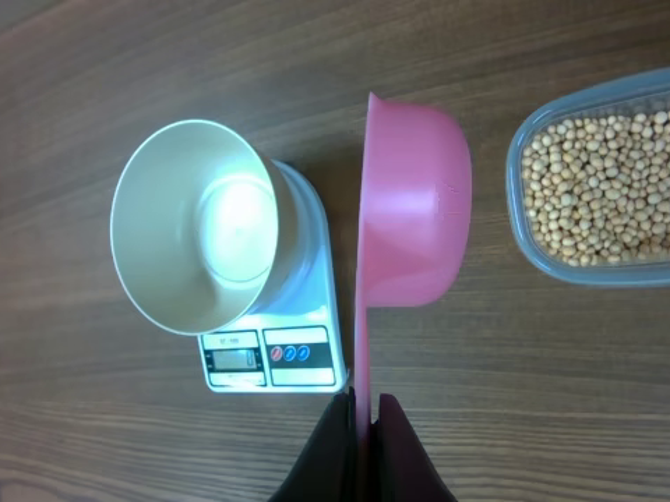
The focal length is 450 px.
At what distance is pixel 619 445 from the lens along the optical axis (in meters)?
0.314

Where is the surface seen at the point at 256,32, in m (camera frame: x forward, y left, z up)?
(0.456, 0.078, 0.218)

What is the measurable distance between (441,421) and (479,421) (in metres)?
0.031

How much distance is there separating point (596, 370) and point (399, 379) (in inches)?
6.08

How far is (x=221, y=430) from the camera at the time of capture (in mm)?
473

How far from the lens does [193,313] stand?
0.393m

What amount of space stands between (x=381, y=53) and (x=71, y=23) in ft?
1.387

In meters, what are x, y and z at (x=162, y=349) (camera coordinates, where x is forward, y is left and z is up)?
(0.508, 0.187, -0.108)

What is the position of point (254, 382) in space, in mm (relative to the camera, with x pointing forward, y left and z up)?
(436, 75, -125)

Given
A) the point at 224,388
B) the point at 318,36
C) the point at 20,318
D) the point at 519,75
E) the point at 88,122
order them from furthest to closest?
1. the point at 20,318
2. the point at 88,122
3. the point at 224,388
4. the point at 318,36
5. the point at 519,75

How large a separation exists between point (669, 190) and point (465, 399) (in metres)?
0.213

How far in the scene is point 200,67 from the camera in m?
0.488

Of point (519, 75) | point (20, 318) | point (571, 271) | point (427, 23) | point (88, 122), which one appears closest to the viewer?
point (571, 271)

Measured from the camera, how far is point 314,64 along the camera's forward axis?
0.427 m

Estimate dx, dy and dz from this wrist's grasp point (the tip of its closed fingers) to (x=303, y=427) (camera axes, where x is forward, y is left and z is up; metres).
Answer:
(0.335, 0.035, -0.132)

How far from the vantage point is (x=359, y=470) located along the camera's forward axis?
0.247ft

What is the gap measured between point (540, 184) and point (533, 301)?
10.5 cm

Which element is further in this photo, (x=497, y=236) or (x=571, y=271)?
(x=497, y=236)

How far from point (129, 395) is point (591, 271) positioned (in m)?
0.496

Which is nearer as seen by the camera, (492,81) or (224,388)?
(492,81)

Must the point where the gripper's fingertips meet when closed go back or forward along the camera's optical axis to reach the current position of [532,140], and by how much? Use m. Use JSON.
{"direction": "forward", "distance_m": 0.185}

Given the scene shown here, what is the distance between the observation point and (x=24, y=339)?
61.4 cm

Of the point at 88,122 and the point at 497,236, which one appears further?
the point at 88,122

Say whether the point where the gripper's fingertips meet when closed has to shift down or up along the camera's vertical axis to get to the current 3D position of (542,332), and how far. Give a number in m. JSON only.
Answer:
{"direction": "down", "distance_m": 0.028}

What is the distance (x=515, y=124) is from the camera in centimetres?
34.7

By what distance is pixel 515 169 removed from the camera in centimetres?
28.0

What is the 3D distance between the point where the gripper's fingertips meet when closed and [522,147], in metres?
0.239
